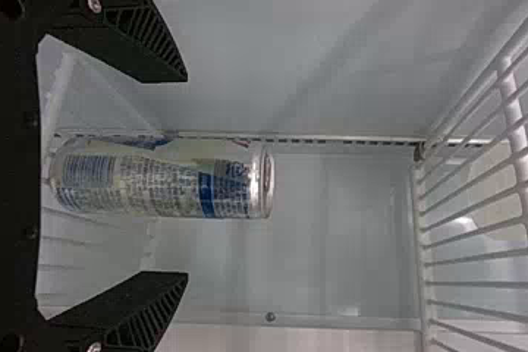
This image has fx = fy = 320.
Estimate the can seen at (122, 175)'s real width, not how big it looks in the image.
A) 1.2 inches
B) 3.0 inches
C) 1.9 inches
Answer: C) 1.9 inches
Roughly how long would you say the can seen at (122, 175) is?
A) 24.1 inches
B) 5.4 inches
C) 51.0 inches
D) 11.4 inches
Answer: B) 5.4 inches
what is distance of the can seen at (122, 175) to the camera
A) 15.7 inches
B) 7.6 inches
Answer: B) 7.6 inches
